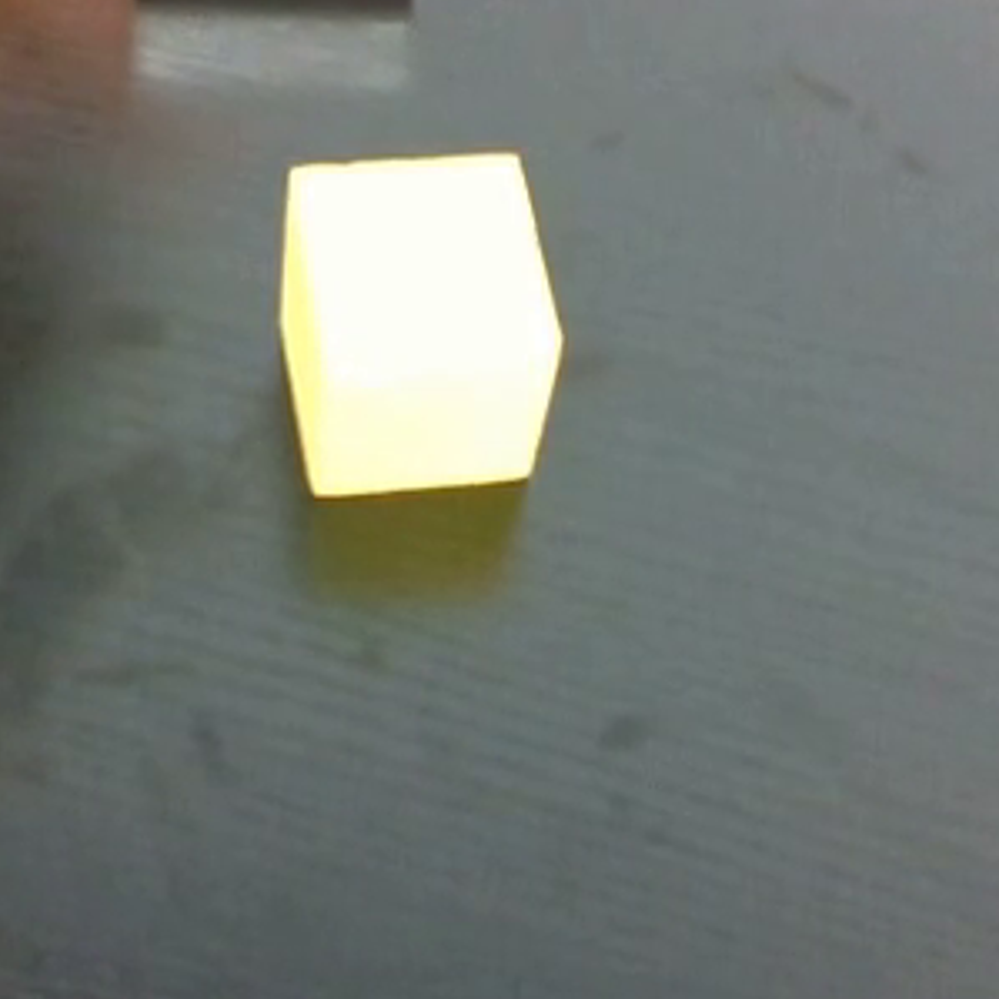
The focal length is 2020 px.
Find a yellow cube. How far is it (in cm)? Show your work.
Location: (415, 305)
Edge pixels: (410, 162), (430, 485)
Size in the image = sqrt((430 - 410)**2 + (485 - 162)**2) = 324 px
Real size ~ 5.0 cm
Distance from the camera = focal length * real size / size in the image = 2020 * 5.0 / 324 = 31.2 cm
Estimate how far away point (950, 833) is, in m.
0.301
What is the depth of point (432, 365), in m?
0.293
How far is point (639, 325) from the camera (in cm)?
34.3
